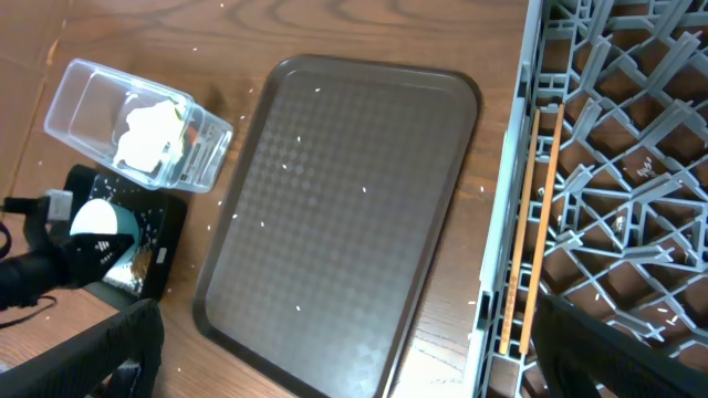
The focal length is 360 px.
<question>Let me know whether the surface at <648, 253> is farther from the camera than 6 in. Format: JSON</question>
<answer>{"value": true}</answer>
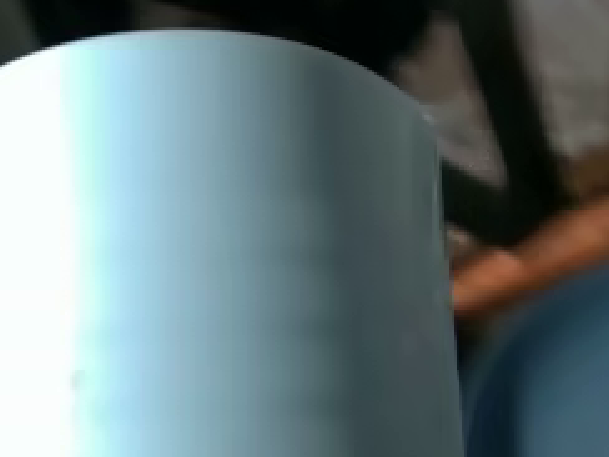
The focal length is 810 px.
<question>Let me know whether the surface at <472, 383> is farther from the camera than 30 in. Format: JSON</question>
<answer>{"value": false}</answer>
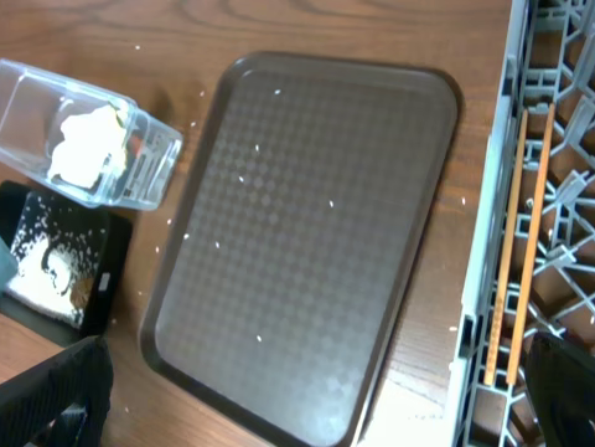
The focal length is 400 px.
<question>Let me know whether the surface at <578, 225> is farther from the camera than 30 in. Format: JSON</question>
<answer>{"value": false}</answer>
